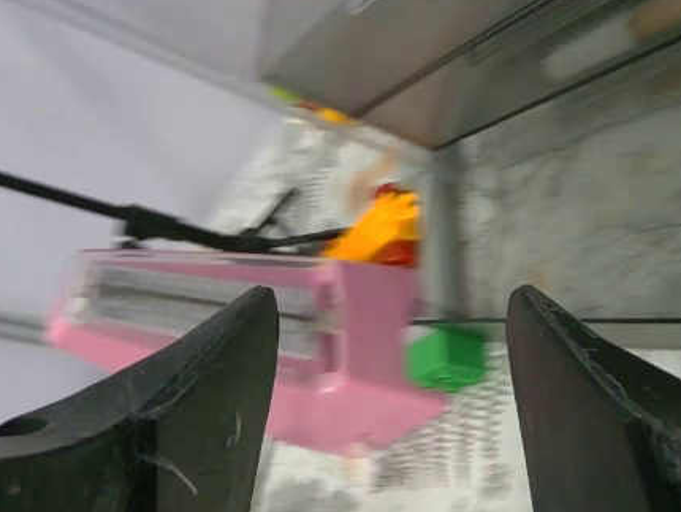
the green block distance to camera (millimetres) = 346
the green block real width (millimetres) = 41
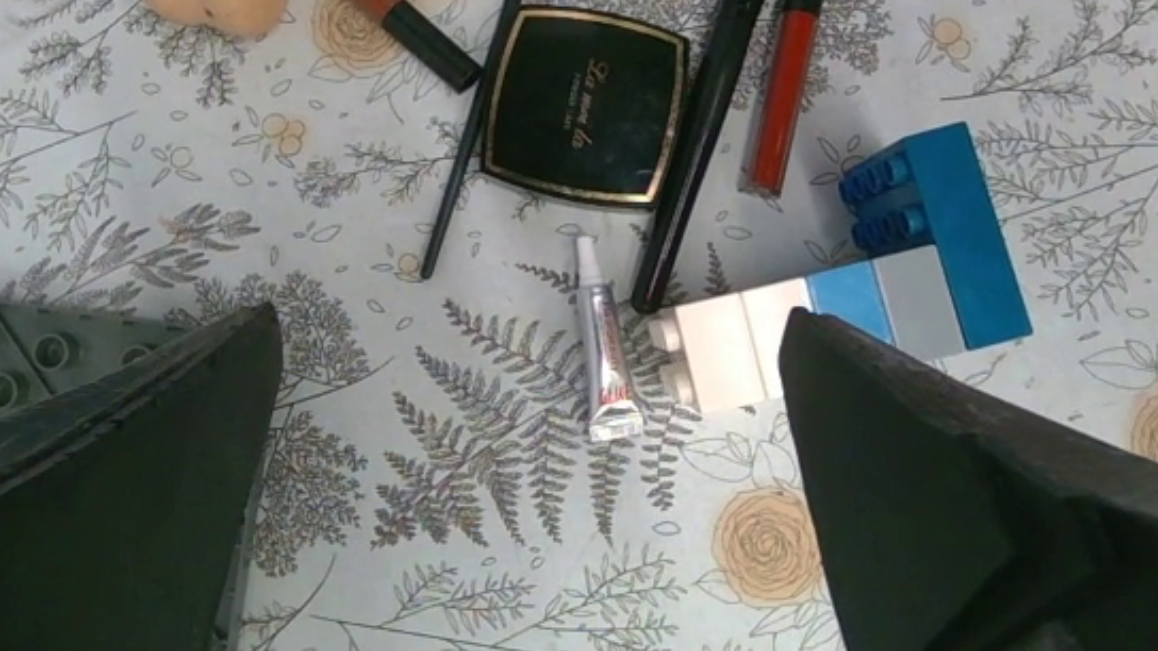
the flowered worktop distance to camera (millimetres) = 319
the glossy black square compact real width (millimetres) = 64
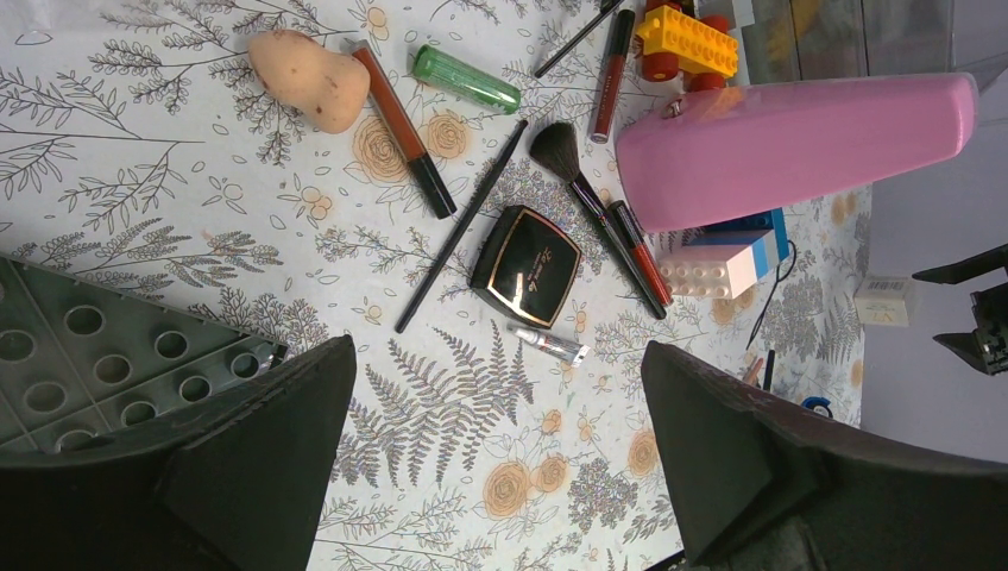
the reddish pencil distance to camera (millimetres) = 282
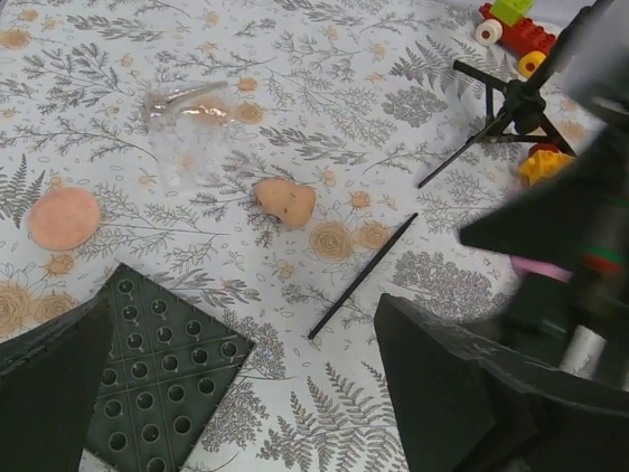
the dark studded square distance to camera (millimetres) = 355
